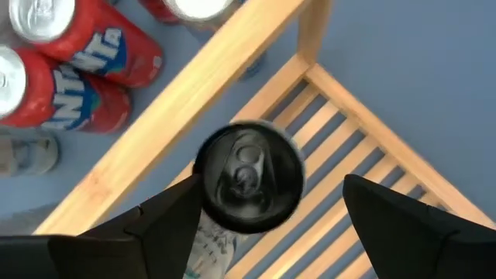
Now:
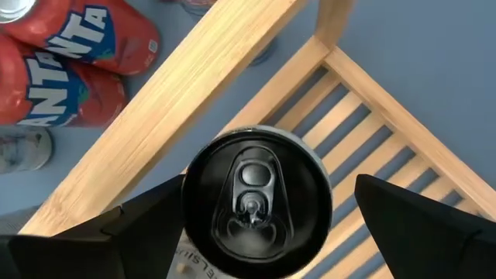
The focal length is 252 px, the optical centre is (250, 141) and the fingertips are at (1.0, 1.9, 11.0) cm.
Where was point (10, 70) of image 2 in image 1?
[39, 79]
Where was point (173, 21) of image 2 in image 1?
[175, 40]
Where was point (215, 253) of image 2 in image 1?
[216, 213]
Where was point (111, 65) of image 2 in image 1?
[120, 78]
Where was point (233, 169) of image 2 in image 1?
[232, 151]
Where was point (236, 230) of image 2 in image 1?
[234, 197]
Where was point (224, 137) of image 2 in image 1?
[225, 128]
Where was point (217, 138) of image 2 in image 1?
[219, 129]
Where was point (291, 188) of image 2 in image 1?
[276, 165]
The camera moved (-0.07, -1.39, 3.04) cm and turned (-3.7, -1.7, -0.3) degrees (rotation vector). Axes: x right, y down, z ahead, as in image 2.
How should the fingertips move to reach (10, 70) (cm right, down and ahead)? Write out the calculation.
In image 1: (39, 79)
Lens distortion: small
With the camera's turn undone = (39, 79) rotated by (3.7, 1.7, 0.3) degrees = (48, 62)
Shift in x = 48 - 10 = 38 px
Pixels from centre = 48 - 250 = -202 px
Depth = (focal length × move right - pixels from centre × move ahead) / shift = (252 × (-0.07) - (-202) × 3.04) / 38 = (-17.64 - (-614.08)) / 38 = 596.44 / 38 = 15.7 cm
Right of the camera ≈ -15.2 cm
Down from the camera ≈ -4.5 cm
From the fingertips = (right, down, depth) - fingertips = (-15.2, -4.5, 15.7) - (1.0, 1.9, 11.0) = (-16.2, -6.4, 4.7) cm
Would closing now pinch that exact spot? no
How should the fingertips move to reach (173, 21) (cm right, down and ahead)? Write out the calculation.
In image 1: (175, 40)
Lens distortion: small
With the camera's turn undone = (175, 40) rotated by (3.7, 1.7, 0.3) degrees = (182, 21)
Shift in x = 182 - 173 = 9 px, too small to triangulate
Depth ≈ 25.9 cm
Right of the camera ≈ -7.9 cm
Down from the camera ≈ -12.5 cm
From the fingertips = (right, down, depth) - fingertips = (-7.9, -12.5, 25.9) - (1.0, 1.9, 11.0) = (-8.9, -14.4, 14.9) cm
Would closing now pinch that exact spot? no
